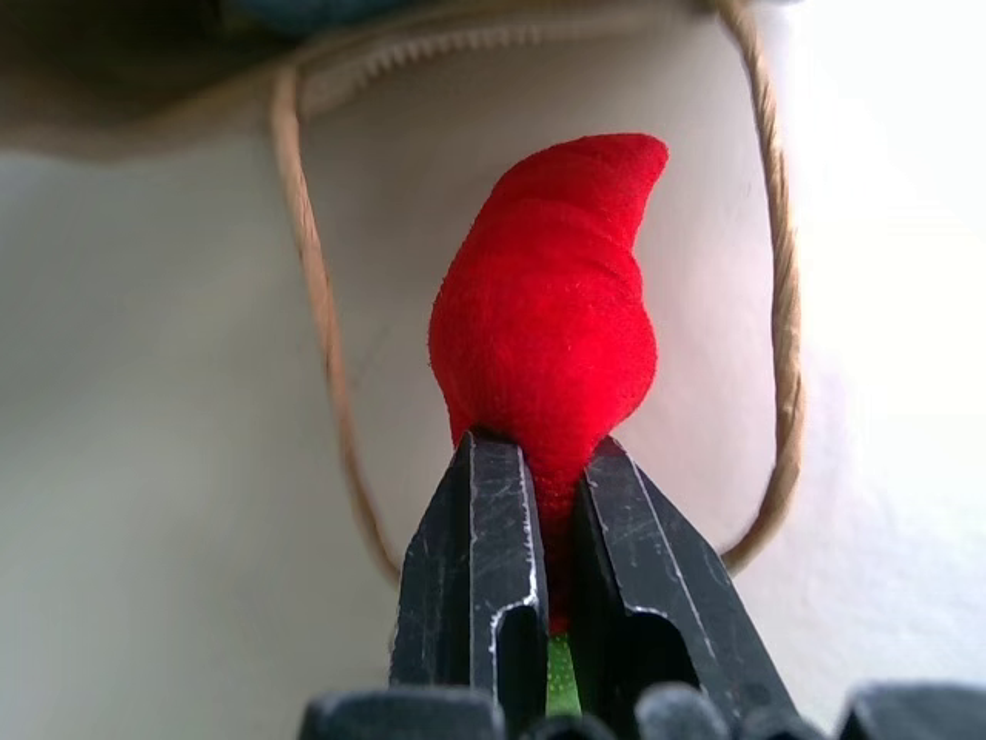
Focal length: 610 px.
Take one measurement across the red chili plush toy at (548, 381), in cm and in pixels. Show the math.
True size ≈ 3.2 cm
Endpoints: (437, 376), (649, 386)
Apparent size = √((649 − 437)² + (386 − 376)²) = 212 px
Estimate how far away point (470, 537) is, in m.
0.07
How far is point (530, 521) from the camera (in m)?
0.07
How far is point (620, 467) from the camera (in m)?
0.08
